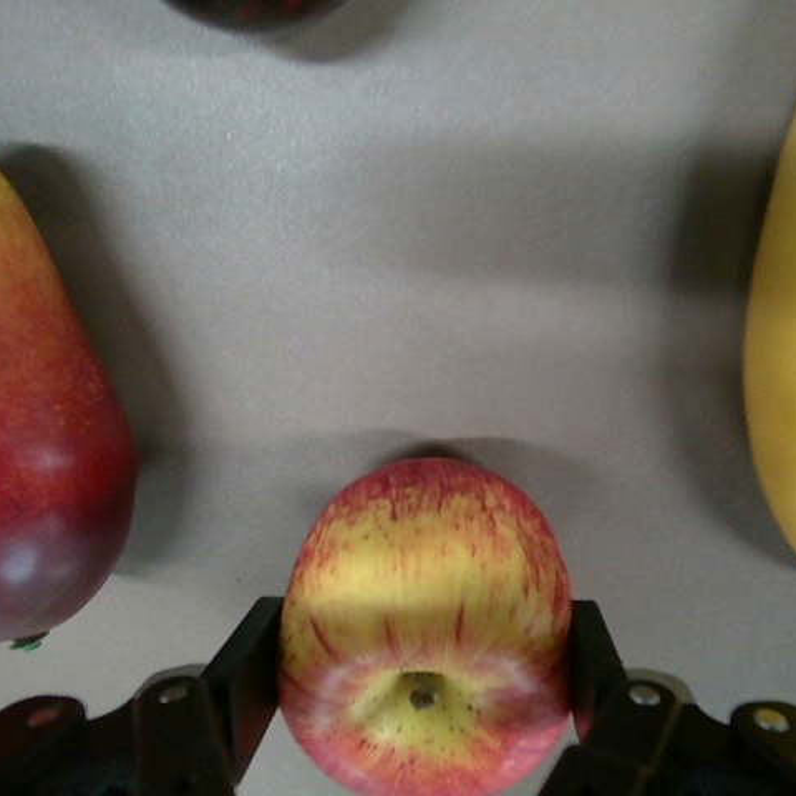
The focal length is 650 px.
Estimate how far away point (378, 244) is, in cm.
16.5
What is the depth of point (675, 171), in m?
0.157
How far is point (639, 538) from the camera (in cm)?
19.0
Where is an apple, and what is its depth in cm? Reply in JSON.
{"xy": [425, 617], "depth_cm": 12.5}
